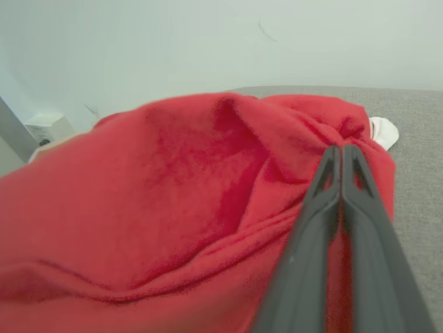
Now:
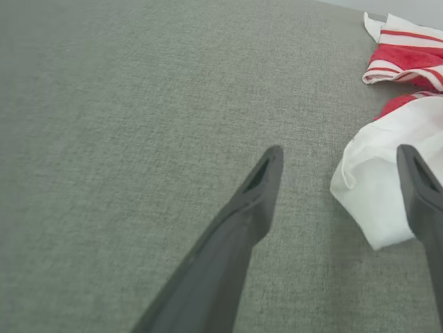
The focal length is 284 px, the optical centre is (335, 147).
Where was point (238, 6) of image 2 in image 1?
out of view
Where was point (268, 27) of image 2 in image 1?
out of view
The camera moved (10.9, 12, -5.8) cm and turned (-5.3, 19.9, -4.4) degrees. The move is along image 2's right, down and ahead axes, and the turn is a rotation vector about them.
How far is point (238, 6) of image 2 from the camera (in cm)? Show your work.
Match in image 1: out of view, so can't triangulate
Depth by eye ≈ 27.5 cm
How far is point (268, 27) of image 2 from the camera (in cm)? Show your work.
Match in image 1: out of view, so can't triangulate
Depth by eye ≈ 25.7 cm
